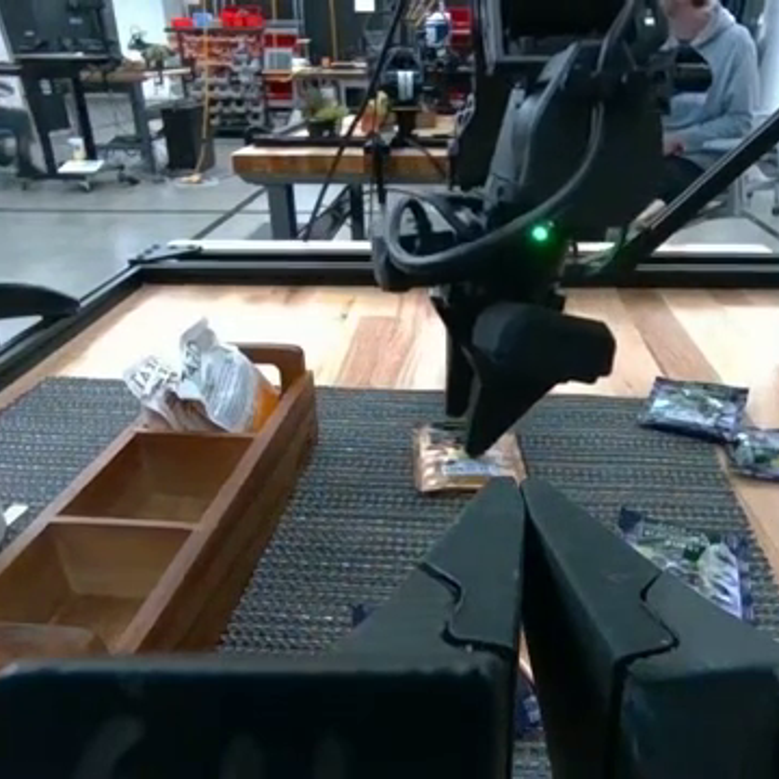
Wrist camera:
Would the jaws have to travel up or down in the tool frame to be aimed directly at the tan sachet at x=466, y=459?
down
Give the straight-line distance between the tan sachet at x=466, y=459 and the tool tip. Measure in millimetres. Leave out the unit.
323
